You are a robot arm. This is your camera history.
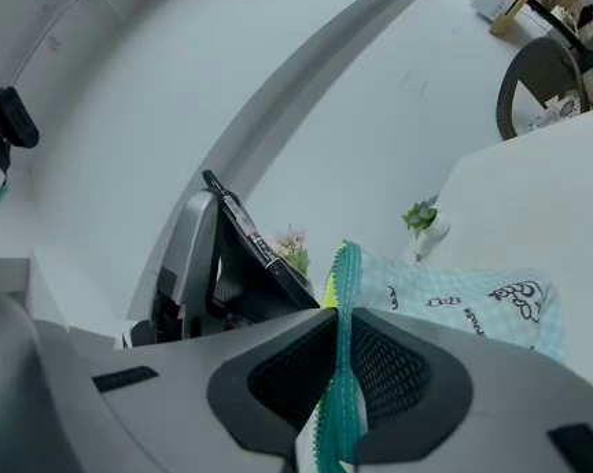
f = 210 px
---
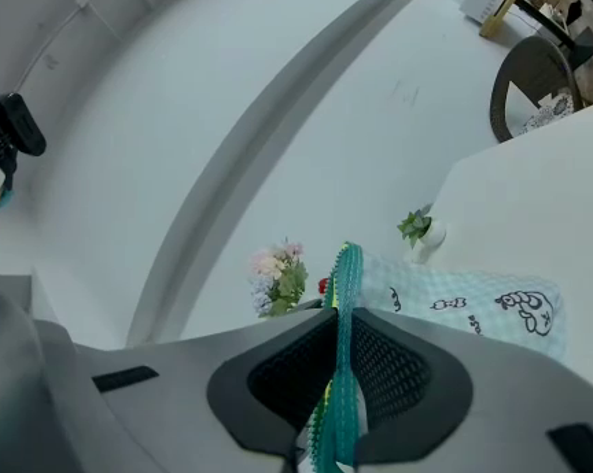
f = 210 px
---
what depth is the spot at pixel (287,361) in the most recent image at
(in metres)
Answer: 0.076 m.
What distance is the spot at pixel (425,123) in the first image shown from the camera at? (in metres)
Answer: 0.700 m.
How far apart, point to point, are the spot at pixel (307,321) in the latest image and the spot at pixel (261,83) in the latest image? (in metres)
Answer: 0.880 m.
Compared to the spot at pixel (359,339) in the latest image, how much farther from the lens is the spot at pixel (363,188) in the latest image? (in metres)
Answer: 0.660 m.
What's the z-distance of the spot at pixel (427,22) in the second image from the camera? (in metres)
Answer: 0.720 m.
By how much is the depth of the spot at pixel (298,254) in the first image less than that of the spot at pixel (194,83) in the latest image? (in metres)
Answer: 0.248 m.
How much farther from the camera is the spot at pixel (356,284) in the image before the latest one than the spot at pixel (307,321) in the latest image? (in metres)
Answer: 0.021 m.
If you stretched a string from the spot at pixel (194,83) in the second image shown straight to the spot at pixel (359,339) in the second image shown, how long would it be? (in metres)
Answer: 1.078 m.
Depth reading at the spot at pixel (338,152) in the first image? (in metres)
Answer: 0.763 m.
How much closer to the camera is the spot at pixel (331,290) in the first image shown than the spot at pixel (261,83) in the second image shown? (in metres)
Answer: 0.566 m.
